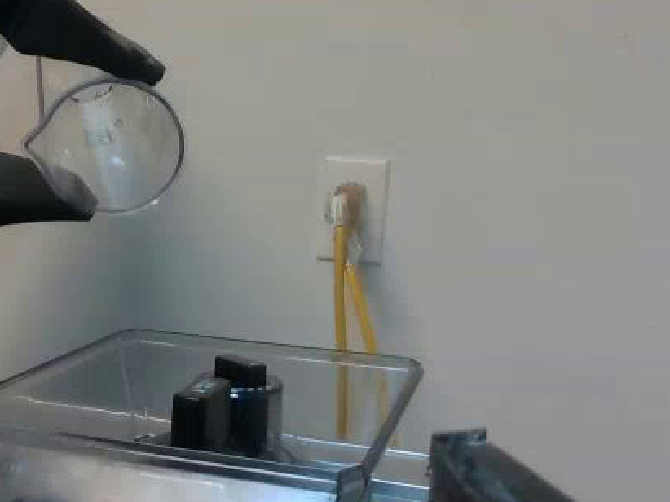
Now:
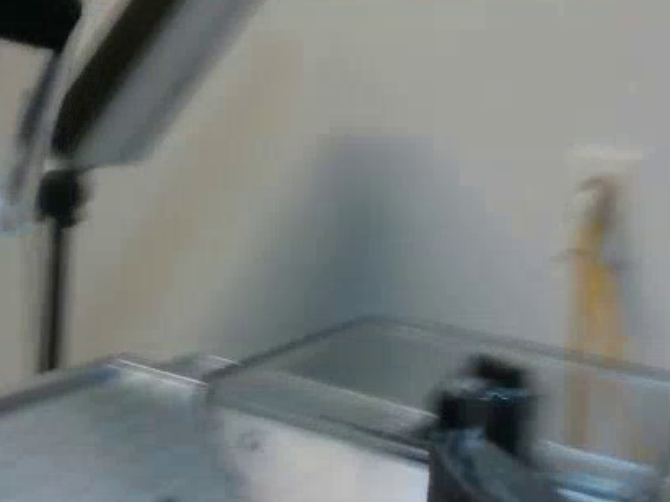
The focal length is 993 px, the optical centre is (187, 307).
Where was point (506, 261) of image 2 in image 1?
[269, 269]
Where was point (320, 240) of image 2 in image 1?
[93, 264]
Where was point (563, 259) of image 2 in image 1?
[319, 263]
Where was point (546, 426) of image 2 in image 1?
[288, 419]
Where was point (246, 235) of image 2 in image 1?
[20, 265]
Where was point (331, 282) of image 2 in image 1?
[109, 304]
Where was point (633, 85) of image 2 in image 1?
[363, 97]
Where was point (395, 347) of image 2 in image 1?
[143, 360]
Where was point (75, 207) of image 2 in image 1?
out of view
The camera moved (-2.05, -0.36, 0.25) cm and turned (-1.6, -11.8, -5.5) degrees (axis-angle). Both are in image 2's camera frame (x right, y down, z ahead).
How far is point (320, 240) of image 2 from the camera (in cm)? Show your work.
In image 1: (93, 264)
Lens distortion: small
With the camera's turn undone = (93, 264) rotated by (1.6, 11.8, 5.5) degrees = (304, 237)
Parallax in x = 304 − 320 = -16 px
Pixels from centre = 304 − 187 = 117 px
Depth = (focal length × move right − pixels from centre × move ahead) ÷ parallax = (993 × (-2.05) − 117 × 0.25) ÷ (-16) = (-2035.65 − 29.25) ÷ (-16) = -2064.9 ÷ (-16) = 129.1 cm
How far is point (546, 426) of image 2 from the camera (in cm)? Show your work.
In image 1: (288, 419)
Lens distortion: small
With the camera's turn undone = (288, 419) rotated by (1.6, 11.8, 5.5) degrees = (491, 415)
Parallax in x = 491 − 546 = -55 px
Pixels from centre = 491 − 187 = 304 px
Depth = (focal length × move right − pixels from centre × move ahead) ÷ parallax = (993 × (-2.05) − 304 × 0.25) ÷ (-55) = (-2035.65 − 76) ÷ (-55) = -2111.65 ÷ (-55) = 38.4 cm
